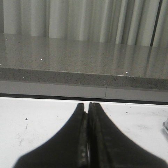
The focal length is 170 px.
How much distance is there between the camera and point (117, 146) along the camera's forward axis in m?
0.068

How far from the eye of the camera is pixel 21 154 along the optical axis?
342 mm

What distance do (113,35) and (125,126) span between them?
0.659 metres

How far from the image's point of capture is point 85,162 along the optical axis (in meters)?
0.064

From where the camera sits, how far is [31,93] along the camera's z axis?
0.550 metres

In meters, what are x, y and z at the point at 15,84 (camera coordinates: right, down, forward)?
(-0.209, 0.001, 0.533)

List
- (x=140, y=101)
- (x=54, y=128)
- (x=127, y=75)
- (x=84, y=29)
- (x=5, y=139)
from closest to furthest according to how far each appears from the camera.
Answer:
(x=5, y=139) < (x=54, y=128) < (x=127, y=75) < (x=140, y=101) < (x=84, y=29)

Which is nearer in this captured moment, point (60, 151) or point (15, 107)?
point (60, 151)

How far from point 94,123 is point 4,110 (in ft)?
1.456

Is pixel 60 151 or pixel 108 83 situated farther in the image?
pixel 108 83

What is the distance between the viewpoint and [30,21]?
95.1cm

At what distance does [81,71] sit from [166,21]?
28.19 inches

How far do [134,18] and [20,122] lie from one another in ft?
2.712

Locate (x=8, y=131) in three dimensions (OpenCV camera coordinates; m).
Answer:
(-0.169, 0.105, 0.400)

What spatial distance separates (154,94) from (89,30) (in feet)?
1.850

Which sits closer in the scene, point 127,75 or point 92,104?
point 92,104

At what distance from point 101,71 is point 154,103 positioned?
21.3 centimetres

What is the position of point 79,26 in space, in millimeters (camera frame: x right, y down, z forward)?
(-26, -321, 951)

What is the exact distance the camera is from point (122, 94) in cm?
56.3

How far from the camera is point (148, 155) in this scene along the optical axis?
0.062 meters

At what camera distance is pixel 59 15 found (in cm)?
93.0

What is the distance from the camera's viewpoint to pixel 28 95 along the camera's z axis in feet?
1.819

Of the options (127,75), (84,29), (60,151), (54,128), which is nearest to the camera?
(60,151)
